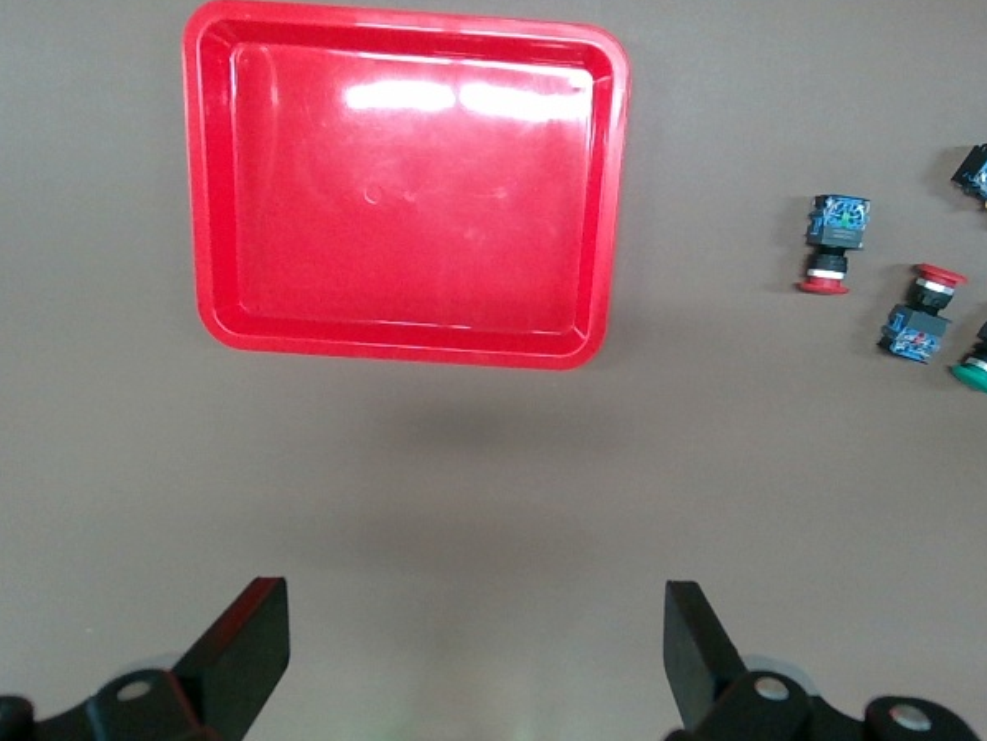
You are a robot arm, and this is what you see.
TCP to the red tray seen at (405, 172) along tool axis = 367mm
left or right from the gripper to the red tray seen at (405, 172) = left
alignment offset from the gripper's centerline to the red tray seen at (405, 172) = left 82mm, then up 175mm
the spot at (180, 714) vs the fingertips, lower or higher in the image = lower
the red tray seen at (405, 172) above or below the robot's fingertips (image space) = above
